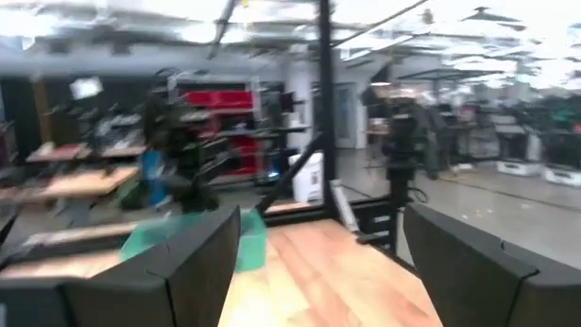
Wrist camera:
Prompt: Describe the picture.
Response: A blurry view between two dark gripper fingers shows a wooden table with a green object on it, black frame posts, and a large workshop-like room behind.

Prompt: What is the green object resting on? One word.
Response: Table

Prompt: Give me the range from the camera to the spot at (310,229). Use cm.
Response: Depth: 77.3 centimetres.

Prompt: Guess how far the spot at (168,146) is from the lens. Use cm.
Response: Somewhere near 62.7 centimetres.

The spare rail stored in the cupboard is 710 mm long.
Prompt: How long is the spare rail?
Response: 710 mm

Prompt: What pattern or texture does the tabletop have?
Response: Light wood grain

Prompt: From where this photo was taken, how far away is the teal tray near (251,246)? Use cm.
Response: It's 56.3 centimetres away.

